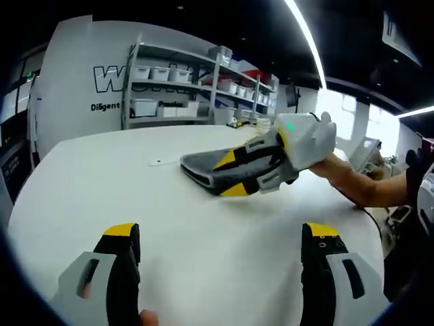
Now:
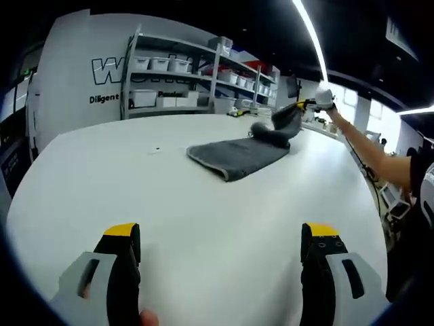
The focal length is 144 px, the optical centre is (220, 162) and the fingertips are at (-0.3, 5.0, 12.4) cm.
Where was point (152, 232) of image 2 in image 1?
[153, 242]
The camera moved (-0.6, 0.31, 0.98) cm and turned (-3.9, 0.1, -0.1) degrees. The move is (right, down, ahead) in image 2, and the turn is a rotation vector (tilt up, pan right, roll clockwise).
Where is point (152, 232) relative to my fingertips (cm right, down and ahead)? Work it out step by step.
Match in image 1: (153, 242)
Lens distortion: too large to triangulate
Estimated depth: about 14.0 cm
Right of the camera: about -7.8 cm
Down from the camera: about 8.1 cm
Offset = (right, down, depth) - fingertips = (-7.8, 8.1, 14.0) - (-0.3, 5.0, 12.4) = (-7.5, 3.1, 1.6) cm
Would closing now pinch that exact spot? no
